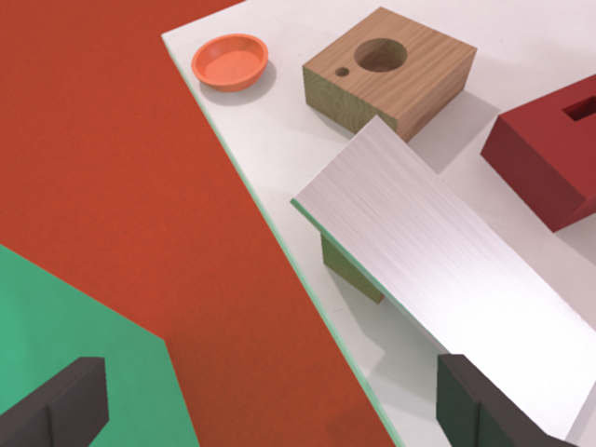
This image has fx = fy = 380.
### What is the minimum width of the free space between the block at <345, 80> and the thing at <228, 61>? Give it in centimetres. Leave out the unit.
5.5

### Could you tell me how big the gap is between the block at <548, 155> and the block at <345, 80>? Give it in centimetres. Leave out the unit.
5.3

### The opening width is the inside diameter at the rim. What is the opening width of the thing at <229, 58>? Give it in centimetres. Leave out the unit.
7.1

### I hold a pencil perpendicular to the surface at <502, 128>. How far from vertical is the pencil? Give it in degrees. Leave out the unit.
90

